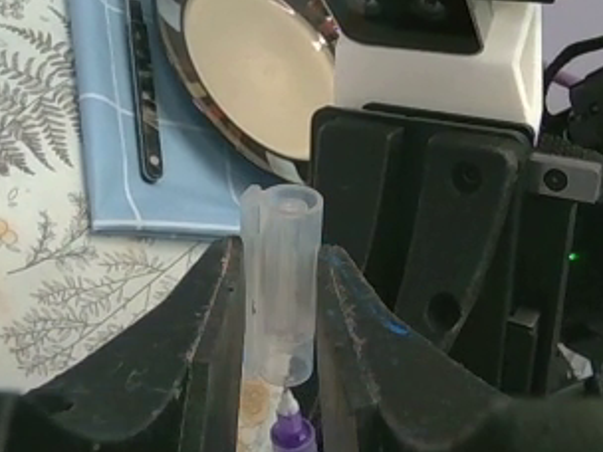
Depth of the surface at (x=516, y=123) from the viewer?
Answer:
205 millimeters.
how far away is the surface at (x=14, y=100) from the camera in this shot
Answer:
428 millimeters.
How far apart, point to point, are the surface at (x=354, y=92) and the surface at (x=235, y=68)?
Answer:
343 millimeters.
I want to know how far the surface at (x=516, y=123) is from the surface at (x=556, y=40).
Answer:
617 millimeters.
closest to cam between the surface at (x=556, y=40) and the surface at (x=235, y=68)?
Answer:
The surface at (x=235, y=68).
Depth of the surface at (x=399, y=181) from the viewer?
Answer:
205 millimeters.
